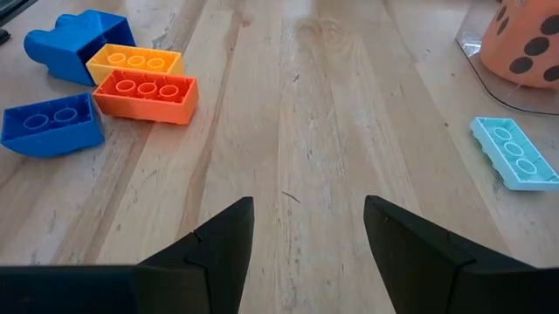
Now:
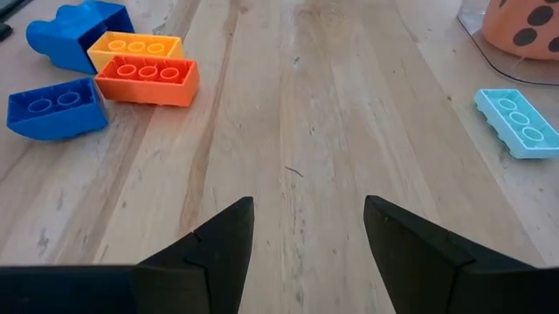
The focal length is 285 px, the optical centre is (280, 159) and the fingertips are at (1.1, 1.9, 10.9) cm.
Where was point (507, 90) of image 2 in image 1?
[503, 119]
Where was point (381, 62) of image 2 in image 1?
[380, 82]
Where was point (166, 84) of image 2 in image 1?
[165, 102]
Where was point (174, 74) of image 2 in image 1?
[173, 92]
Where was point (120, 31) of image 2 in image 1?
[121, 44]
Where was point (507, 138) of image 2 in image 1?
[501, 168]
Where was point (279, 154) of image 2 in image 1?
[276, 178]
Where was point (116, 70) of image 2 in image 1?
[115, 85]
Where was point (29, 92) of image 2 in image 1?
[25, 107]
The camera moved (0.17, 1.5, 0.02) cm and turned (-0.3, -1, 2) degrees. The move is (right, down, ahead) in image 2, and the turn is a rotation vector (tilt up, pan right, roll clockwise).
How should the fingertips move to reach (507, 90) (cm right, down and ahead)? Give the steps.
In image 1: (503, 119)
Lens distortion: small
Without the rotation = (503, 119) rotated by (0.3, 1, -2) degrees = (510, 109)
Parallax in y = 109 - 90 = 19 px
Pixels from centre = 109 - 159 = -50 px
Depth = (focal length * move down - pixels from centre * move ahead) / parallax = (285 * 1.5 - (-50) * 0.02) / 19 = (427.5 - (-1)) / 19 = 428.5 / 19 = 22.6 cm
Right of the camera ≈ 18.3 cm
Down from the camera ≈ -5.6 cm
Offset = (right, down, depth) - fingertips = (18.3, -5.6, 22.6) - (1.1, 1.9, 10.9) = (17.2, -7.5, 11.7) cm
Is that point where the fingertips would close? no
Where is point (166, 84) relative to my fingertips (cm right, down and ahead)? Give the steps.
In image 1: (165, 102)
Lens distortion: small
Without the rotation = (165, 102) rotated by (0.3, 1, -2) degrees = (169, 105)
Parallax in y = 105 - 84 = 21 px
Pixels from centre = 105 - 159 = -54 px
Depth = (focal length * move down - pixels from centre * move ahead) / parallax = (285 * 1.5 - (-54) * 0.02) / 21 = (427.5 - (-1.08)) / 21 = 428.58 / 21 = 20.4 cm
Right of the camera ≈ -8.3 cm
Down from the camera ≈ -5.5 cm
Offset = (right, down, depth) - fingertips = (-8.3, -5.5, 20.4) - (1.1, 1.9, 10.9) = (-9.4, -7.4, 9.5) cm
Is that point where the fingertips would close? no
